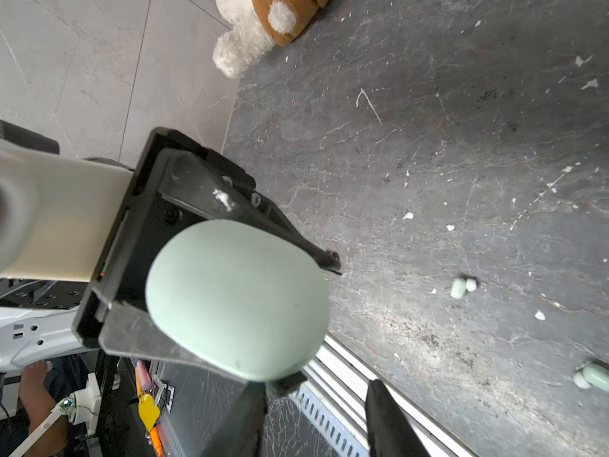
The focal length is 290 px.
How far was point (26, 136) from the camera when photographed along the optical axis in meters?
0.157

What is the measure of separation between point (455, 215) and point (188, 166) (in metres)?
0.295

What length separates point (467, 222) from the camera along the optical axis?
0.309 metres

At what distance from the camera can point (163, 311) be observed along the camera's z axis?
0.093 m

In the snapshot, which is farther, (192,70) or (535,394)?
(192,70)

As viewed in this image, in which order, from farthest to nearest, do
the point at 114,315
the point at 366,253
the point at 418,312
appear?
the point at 366,253
the point at 418,312
the point at 114,315

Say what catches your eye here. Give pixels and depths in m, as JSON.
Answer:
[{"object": "mint-green charging case", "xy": [235, 300], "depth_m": 0.090}]

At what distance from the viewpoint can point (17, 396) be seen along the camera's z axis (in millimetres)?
702

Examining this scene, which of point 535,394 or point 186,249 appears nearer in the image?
point 186,249

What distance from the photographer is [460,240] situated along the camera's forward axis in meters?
0.312

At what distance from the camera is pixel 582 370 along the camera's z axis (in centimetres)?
23.4

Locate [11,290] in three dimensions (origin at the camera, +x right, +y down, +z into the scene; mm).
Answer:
(-205, 41, 209)

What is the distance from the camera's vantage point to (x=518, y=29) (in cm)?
29.0

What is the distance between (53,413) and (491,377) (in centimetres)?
139.7

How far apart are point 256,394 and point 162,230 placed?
8.2 centimetres

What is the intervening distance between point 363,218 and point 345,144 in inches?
4.43

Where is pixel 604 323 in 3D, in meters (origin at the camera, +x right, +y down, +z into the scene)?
(0.256, 0.076, 0.231)

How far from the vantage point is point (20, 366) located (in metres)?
0.351
